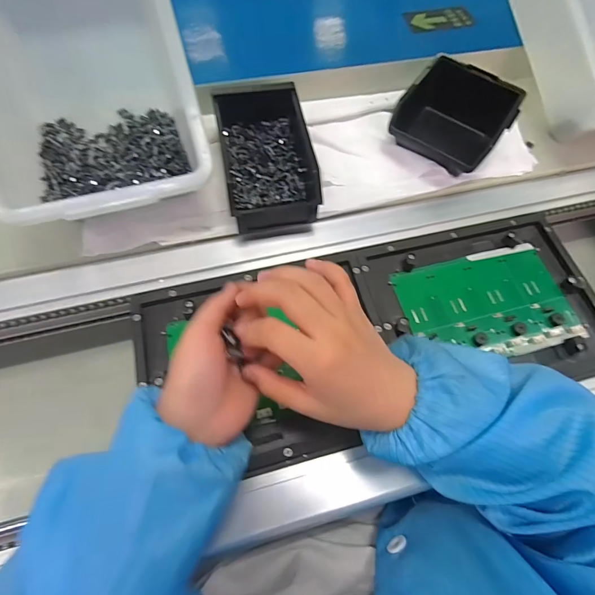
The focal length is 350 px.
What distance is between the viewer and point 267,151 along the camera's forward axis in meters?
0.43

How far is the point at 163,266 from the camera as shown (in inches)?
15.20

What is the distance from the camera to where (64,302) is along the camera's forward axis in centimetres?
35.7

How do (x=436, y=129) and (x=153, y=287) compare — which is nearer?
(x=153, y=287)

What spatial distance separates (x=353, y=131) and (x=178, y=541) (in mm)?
464

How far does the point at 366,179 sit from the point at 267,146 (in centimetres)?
12.8

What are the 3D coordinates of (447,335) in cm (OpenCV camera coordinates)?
(15.7, 4.0, 36.9)

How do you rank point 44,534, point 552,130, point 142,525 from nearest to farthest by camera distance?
point 142,525
point 44,534
point 552,130

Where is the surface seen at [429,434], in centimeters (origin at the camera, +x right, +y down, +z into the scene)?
(8.8, 9.1, 23.5)

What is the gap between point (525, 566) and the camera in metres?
0.24

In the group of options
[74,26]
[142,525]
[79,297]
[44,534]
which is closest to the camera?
[142,525]

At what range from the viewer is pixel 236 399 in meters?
0.25

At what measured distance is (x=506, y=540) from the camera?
10.63 inches

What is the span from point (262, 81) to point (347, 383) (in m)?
0.38

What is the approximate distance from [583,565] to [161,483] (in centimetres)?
26.6

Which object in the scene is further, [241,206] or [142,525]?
[241,206]

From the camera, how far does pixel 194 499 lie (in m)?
0.19

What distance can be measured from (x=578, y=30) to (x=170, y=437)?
0.58 meters

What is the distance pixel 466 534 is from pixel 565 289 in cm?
28.5

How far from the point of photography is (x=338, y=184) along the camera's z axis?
0.43 metres

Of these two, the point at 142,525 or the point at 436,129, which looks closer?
the point at 142,525

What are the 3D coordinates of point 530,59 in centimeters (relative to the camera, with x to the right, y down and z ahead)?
(31.8, -32.5, 48.2)

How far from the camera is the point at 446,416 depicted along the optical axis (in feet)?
0.77
